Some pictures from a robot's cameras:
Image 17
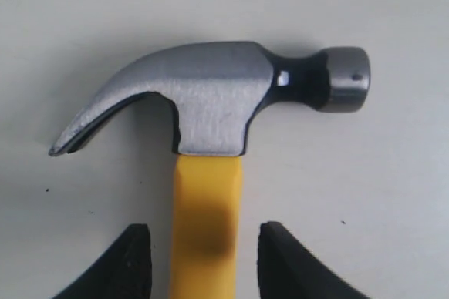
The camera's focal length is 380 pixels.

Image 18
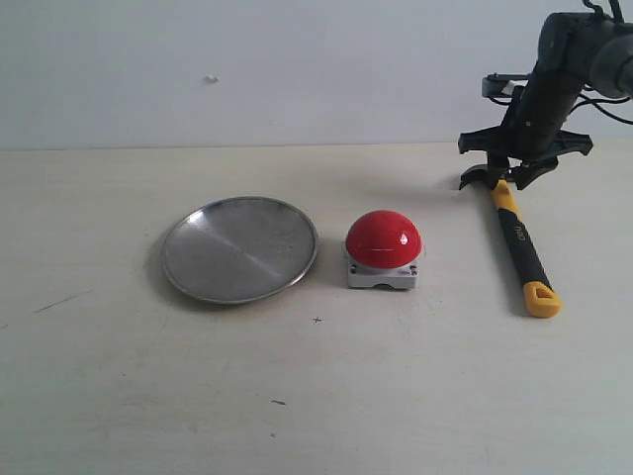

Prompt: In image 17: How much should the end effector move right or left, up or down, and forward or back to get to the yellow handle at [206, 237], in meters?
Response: right by 0.000, up by 0.001, forward by 0.007

